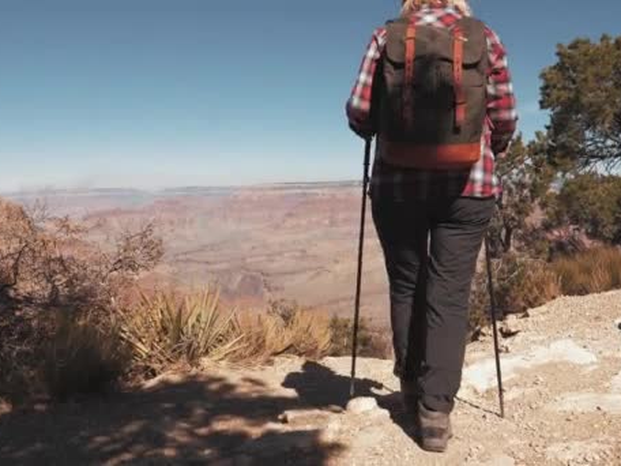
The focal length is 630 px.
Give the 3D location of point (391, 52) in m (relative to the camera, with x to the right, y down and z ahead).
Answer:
(0.31, -0.68, 2.34)

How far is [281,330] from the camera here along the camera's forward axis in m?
5.31

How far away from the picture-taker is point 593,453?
8.31ft

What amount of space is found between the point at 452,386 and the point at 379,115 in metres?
1.19

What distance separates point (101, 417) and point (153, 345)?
1061mm

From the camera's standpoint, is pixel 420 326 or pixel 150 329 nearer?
pixel 420 326

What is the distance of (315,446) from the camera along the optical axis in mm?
2723

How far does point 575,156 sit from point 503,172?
1.41 m

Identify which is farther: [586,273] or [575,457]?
[586,273]

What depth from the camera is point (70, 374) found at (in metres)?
3.85

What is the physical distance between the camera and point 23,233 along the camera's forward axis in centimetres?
541

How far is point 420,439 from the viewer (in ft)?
8.82

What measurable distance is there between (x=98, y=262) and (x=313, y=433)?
3.38 meters

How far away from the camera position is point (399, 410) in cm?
314

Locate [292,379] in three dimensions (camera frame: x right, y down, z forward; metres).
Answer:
(-0.12, 1.02, 4.36)

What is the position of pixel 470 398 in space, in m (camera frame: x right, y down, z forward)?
(0.92, 0.96, 3.56)

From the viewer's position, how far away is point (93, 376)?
3924 millimetres

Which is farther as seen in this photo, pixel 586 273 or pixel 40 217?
pixel 586 273

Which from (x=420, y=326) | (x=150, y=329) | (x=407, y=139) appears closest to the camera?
(x=407, y=139)

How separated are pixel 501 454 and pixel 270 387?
1.83 metres

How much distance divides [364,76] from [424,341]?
123 cm

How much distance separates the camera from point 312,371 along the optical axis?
15.2 ft

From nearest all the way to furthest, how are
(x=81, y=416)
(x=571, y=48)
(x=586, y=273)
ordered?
(x=81, y=416) → (x=586, y=273) → (x=571, y=48)
